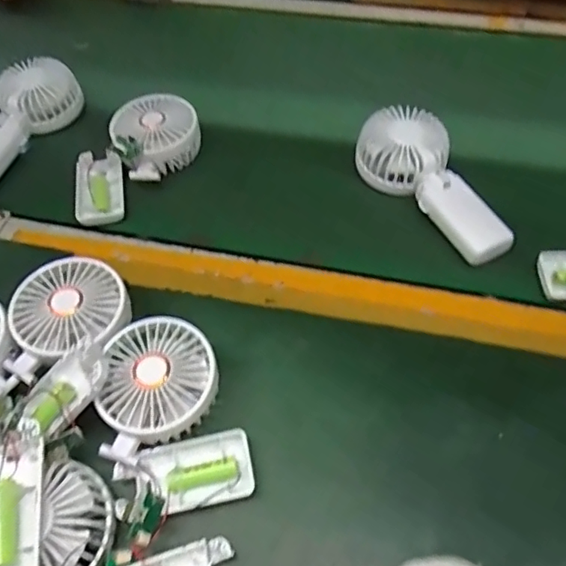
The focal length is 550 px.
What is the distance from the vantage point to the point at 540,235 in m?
0.487

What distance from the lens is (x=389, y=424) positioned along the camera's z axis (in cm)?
40.4

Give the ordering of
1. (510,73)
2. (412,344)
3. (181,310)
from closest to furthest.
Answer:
(412,344) → (181,310) → (510,73)

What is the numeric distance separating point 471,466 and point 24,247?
435 mm

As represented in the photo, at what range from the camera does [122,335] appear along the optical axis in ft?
1.359

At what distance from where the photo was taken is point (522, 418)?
404 millimetres

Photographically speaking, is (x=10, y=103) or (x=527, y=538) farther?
(x=10, y=103)

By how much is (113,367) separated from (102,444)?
0.174 ft

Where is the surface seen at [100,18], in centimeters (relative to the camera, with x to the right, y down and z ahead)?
(-25.6, -37.1, 76.8)

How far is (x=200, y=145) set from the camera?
58.2 centimetres

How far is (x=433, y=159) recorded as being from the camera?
512 millimetres

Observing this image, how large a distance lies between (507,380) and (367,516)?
5.73 inches

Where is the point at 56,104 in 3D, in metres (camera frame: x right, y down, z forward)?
(-0.248, -0.195, 0.600)

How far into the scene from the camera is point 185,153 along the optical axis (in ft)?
1.828

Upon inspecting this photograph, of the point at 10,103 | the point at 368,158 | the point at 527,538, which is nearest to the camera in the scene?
the point at 527,538

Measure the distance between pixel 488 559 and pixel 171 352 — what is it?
25.6 cm

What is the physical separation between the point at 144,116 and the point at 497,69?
1.347ft

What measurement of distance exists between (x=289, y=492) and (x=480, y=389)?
0.526 ft

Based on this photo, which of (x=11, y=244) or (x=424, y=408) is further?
(x=11, y=244)

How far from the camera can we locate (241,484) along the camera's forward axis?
37.9cm

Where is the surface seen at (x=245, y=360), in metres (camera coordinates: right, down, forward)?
(-0.029, 0.061, 0.431)

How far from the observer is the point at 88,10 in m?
0.760
